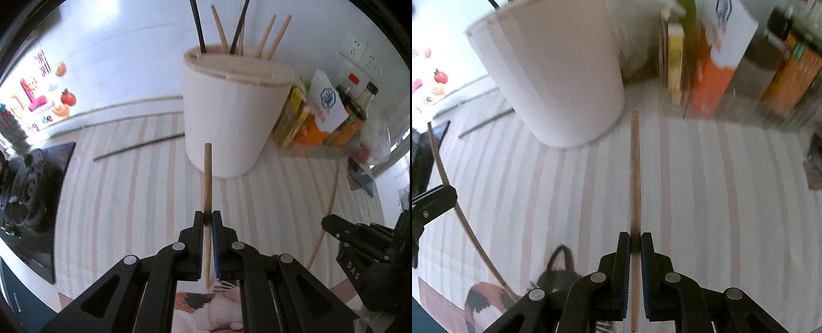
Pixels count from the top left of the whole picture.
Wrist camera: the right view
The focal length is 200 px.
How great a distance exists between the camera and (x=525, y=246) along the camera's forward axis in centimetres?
25.3

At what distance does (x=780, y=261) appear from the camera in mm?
184

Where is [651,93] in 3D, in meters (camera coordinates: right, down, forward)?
(0.059, -0.133, 0.340)

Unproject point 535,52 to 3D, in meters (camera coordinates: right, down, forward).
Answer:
(-0.085, -0.117, 0.167)

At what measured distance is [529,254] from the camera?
0.247 metres

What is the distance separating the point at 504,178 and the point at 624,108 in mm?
235

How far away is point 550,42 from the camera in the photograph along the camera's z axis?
0.162 m

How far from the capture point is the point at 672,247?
22.6 centimetres

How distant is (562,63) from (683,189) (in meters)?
0.217

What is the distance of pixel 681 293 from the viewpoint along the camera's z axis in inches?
2.45

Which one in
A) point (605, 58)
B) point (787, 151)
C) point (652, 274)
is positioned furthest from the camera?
point (787, 151)

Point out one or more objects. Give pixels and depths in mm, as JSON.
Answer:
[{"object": "tablecloth", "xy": [733, 194], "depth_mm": 241}]

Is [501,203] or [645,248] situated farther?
[501,203]

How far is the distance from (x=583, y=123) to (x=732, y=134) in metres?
0.232

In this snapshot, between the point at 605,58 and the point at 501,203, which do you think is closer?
the point at 605,58

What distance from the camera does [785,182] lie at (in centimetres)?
23.2

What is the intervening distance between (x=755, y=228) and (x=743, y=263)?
0.169ft

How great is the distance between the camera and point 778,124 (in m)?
0.265
